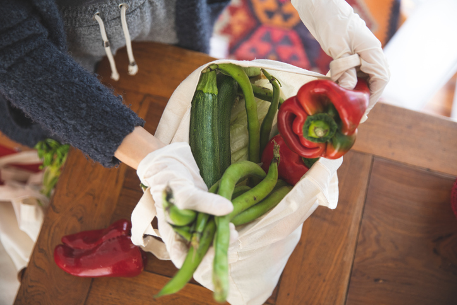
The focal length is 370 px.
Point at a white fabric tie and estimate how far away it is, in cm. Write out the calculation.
Pixel: (128, 40)
Edge pixels: (122, 3), (134, 74)
Span in the image = √((134 - 122)² + (74 - 3)²) = 72 px
True span ≈ 12.9 cm
Depth = focal length × true span / span in the image = 370 × 12.9 / 72 = 66.3 cm
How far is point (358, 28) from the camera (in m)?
0.47
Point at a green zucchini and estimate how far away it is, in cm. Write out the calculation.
Pixel: (205, 129)
Edge pixels: (204, 72), (209, 187)
Span in the image = √((209 - 204)² + (187 - 72)²) = 115 px
True span ≈ 16.4 cm
Depth = focal length × true span / span in the image = 370 × 16.4 / 115 = 52.8 cm
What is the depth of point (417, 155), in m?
0.69
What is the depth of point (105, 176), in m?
0.68
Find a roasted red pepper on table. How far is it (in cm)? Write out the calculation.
Pixel: (101, 252)
Edge pixels: (53, 254), (142, 251)
Span in the image = √((142 - 53)² + (254 - 251)²) = 89 px
True span ≈ 14.5 cm
Depth = focal length × true span / span in the image = 370 × 14.5 / 89 = 60.3 cm
